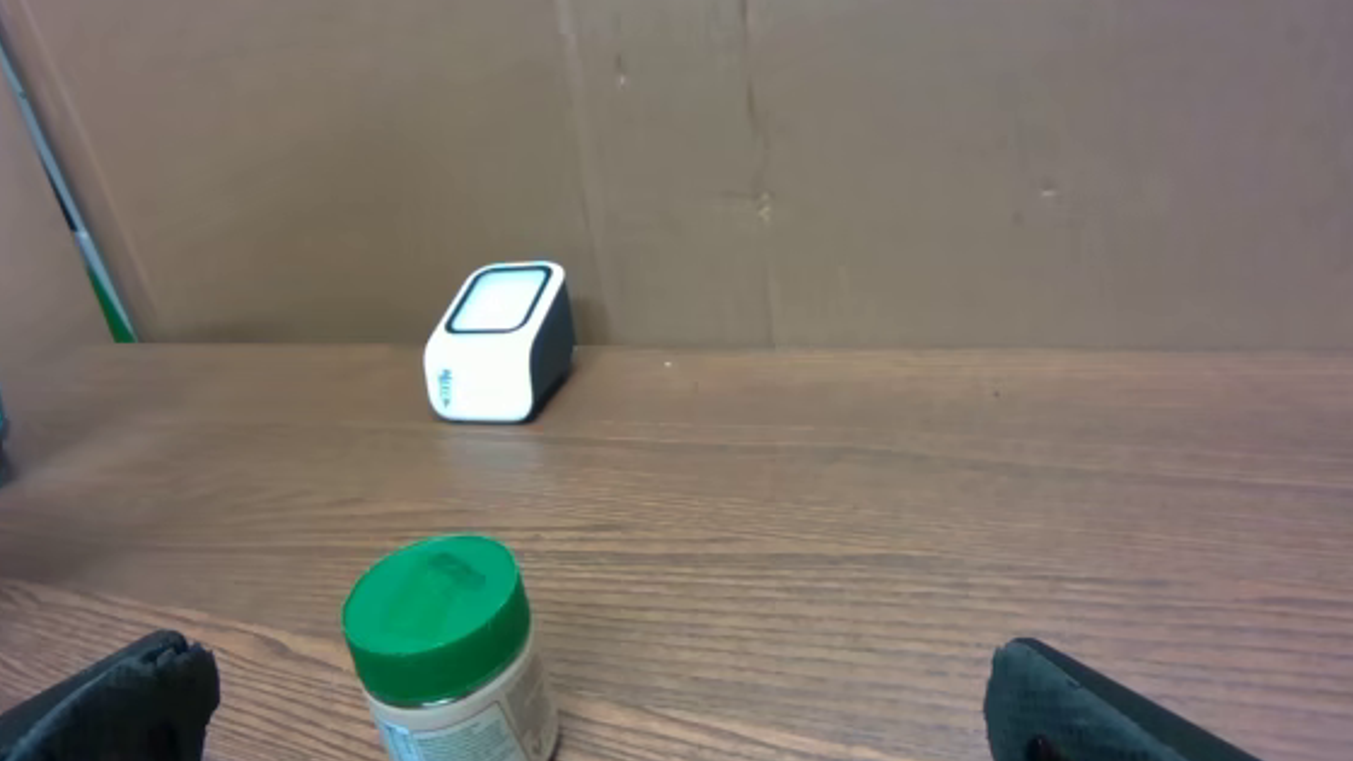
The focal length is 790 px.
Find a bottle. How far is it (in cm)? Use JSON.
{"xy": [436, 612], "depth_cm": 27.3}
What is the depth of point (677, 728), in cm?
31.5
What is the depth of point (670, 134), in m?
0.603
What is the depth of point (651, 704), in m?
0.328
